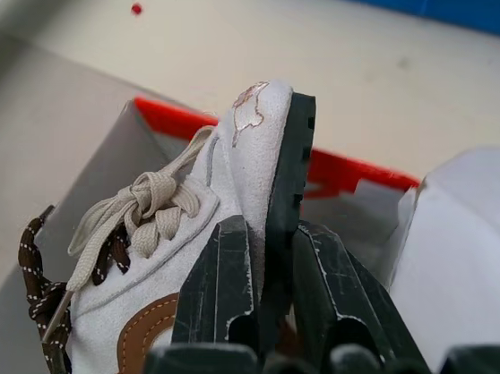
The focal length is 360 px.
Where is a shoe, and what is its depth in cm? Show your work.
Position in the image: (140, 241)
Opposite edges: (44, 356), (313, 101)
Apparent size = sqrt((313 - 44)^2 + (356 - 101)^2) = 371 px
Actual size: about 12.8 cm
Depth = focal length * actual size / apparent size = 360 * 12.8 / 371 = 12.4 cm
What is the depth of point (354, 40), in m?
0.29
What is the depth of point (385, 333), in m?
0.06
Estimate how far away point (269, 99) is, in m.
0.12
